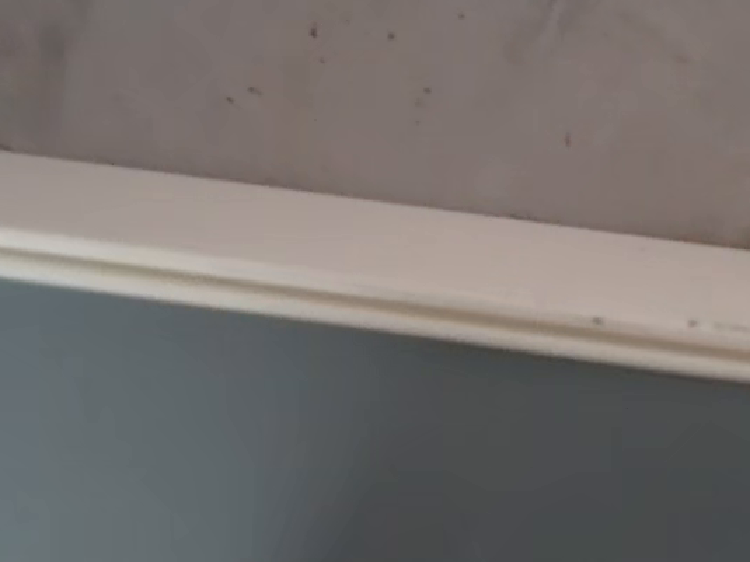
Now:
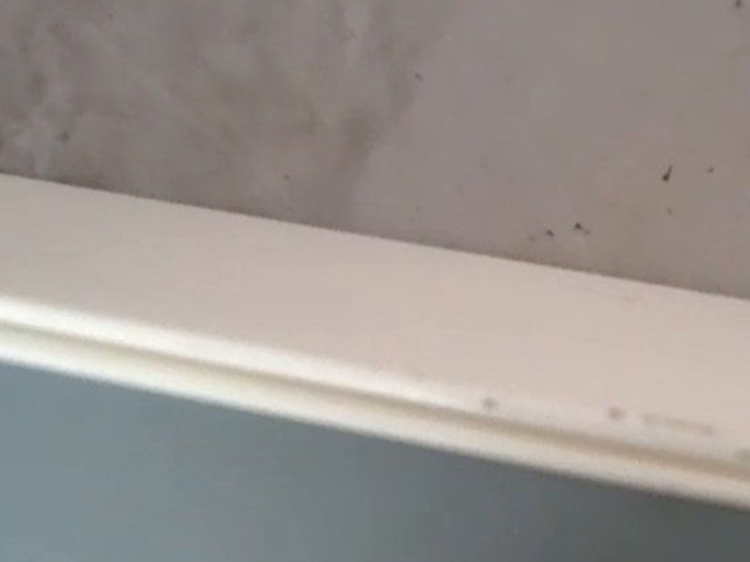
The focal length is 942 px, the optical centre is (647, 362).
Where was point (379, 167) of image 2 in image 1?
[76, 70]
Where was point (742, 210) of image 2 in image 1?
[378, 50]
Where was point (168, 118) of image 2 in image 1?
out of view
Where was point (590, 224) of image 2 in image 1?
[260, 85]
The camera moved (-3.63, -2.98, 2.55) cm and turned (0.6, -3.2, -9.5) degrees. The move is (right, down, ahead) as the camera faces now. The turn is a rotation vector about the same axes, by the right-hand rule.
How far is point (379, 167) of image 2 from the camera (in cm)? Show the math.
Same point in image 1: (76, 70)
Lens distortion: small, but non-square pixels can throw off triangulation
Depth ≈ 12.4 cm
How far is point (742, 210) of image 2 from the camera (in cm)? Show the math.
Same point in image 1: (378, 50)
Lens distortion: small, but non-square pixels can throw off triangulation
Depth ≈ 11.7 cm
